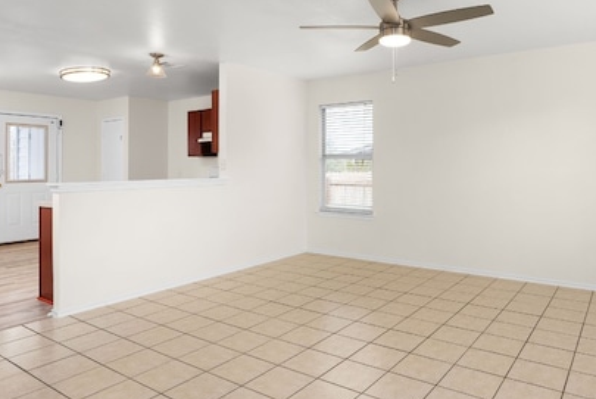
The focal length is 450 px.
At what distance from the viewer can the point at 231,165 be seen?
5534 millimetres

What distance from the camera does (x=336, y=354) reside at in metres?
3.13

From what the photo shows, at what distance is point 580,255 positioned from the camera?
435 cm

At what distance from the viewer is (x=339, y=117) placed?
625 centimetres

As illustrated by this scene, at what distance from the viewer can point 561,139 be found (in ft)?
14.3

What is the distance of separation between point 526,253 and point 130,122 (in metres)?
6.60

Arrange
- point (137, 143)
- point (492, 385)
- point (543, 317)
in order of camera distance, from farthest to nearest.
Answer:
point (137, 143)
point (543, 317)
point (492, 385)

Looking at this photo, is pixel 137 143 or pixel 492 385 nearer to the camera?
pixel 492 385

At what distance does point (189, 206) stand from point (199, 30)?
6.42 feet

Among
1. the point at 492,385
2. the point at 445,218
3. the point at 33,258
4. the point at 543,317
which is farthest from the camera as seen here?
the point at 33,258

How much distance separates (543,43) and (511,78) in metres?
0.51

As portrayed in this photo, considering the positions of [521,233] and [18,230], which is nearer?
[521,233]

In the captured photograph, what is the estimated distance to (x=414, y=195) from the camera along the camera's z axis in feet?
18.0

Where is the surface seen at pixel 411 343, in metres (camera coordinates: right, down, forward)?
(0.83, 1.03, 3.25)

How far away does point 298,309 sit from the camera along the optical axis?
4.08 meters

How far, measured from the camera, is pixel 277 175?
6.12 m

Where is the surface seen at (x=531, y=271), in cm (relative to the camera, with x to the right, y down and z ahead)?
(252, 77, 467)

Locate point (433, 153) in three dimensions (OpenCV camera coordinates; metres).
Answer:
(1.65, -0.56, 5.27)

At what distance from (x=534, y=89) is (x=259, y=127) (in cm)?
329

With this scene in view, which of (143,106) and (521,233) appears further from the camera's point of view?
(143,106)

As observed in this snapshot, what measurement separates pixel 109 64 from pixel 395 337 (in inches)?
181

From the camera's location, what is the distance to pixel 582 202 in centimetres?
428

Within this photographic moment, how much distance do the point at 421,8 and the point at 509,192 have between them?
7.94 feet
